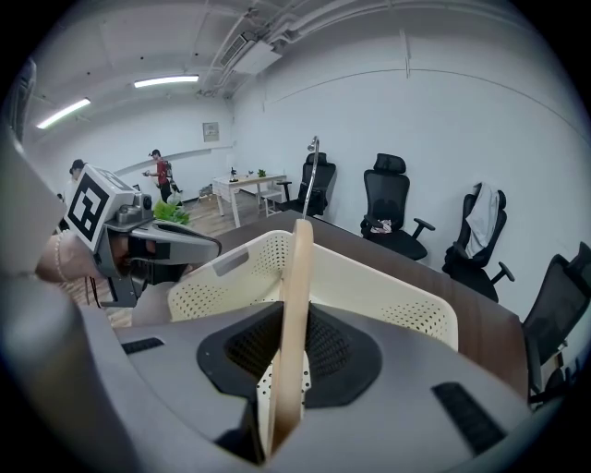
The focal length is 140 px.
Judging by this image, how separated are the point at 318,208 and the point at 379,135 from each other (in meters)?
1.104

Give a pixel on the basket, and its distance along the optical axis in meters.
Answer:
[370,283], 0.209 meters

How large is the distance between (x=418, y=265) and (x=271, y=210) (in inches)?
106.85

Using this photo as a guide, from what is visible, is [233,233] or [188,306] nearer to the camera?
[188,306]

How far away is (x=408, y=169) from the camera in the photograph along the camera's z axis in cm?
110.8

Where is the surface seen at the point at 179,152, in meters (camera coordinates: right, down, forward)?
(-3.099, -2.199, 2.816)

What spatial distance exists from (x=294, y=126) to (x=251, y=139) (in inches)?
59.11

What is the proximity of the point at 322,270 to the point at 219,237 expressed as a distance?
1.619ft

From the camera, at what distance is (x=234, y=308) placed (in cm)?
26.7

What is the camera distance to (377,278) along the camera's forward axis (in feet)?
0.651

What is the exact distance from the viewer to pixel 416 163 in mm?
1028

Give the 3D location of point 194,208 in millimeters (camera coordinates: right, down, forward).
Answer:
(-2700, -705, 3270)

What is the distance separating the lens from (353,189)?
1671mm

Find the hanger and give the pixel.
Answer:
[294,305]

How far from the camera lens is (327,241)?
1.760 ft

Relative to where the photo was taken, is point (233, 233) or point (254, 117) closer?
point (233, 233)

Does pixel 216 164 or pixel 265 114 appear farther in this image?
pixel 216 164

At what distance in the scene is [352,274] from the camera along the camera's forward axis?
22.8 centimetres

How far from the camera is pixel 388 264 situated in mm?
409
